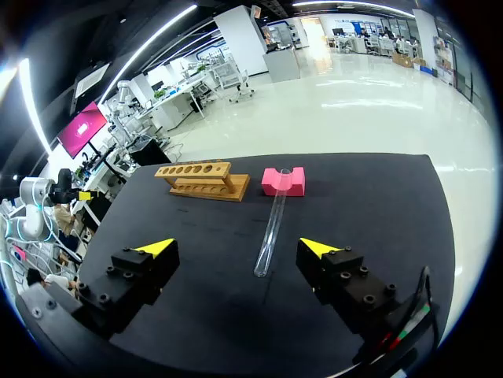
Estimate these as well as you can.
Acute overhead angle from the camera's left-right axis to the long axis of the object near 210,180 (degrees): 15°
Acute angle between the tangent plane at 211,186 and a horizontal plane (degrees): 9°
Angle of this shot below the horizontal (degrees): 46°
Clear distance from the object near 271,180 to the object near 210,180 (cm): 5.0 cm
